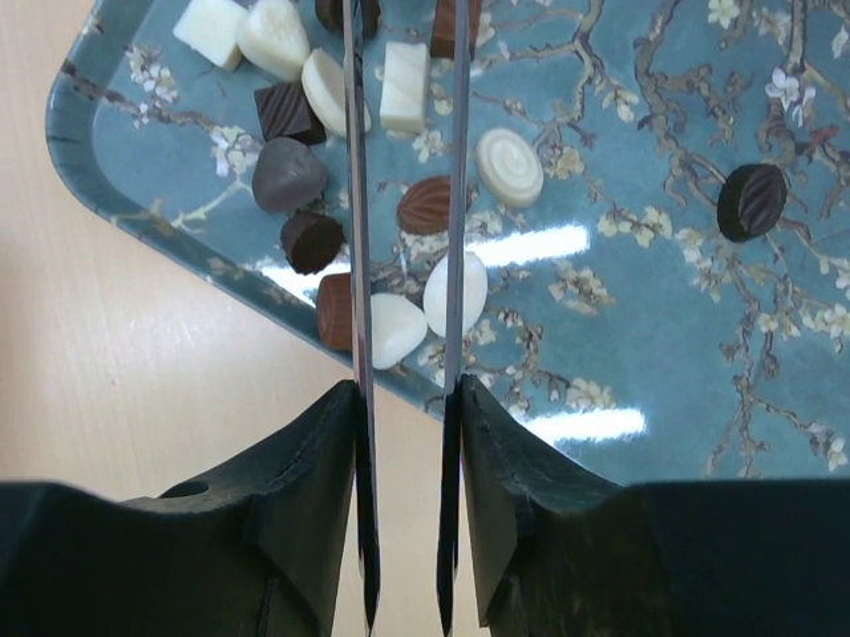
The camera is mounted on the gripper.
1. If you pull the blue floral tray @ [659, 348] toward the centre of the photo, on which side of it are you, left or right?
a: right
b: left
b
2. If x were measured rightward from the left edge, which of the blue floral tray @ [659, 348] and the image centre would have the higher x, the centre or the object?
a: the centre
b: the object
b
